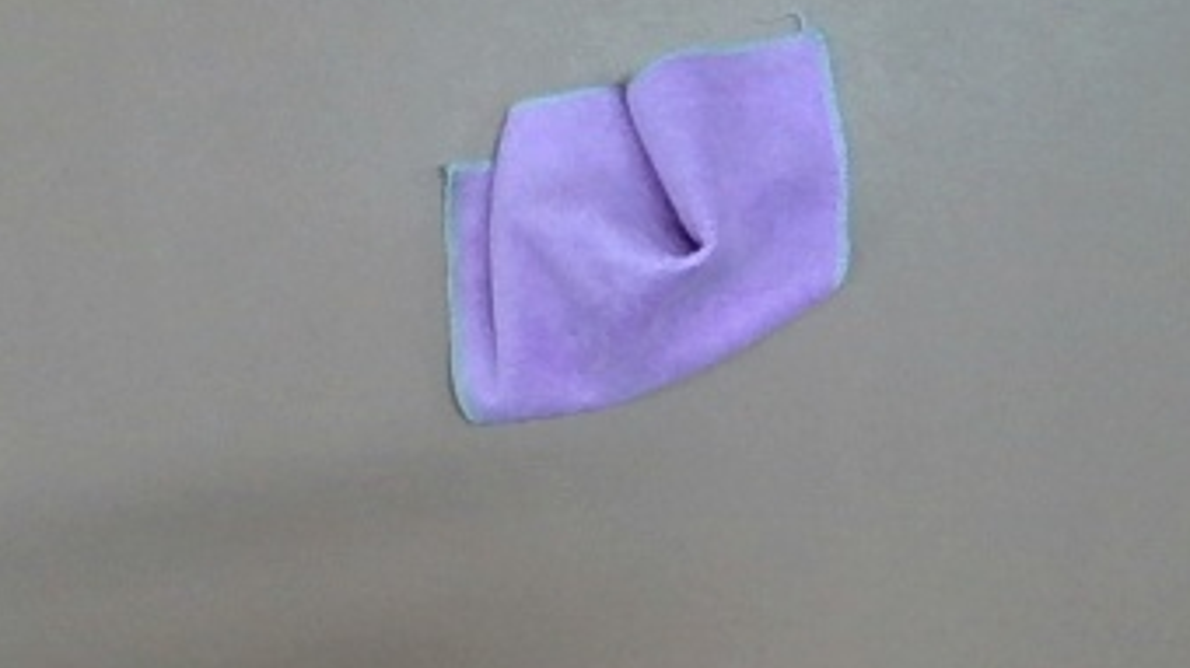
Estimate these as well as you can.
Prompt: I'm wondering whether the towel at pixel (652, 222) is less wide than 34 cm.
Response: yes

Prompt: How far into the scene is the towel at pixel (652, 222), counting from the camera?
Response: 22.9 in

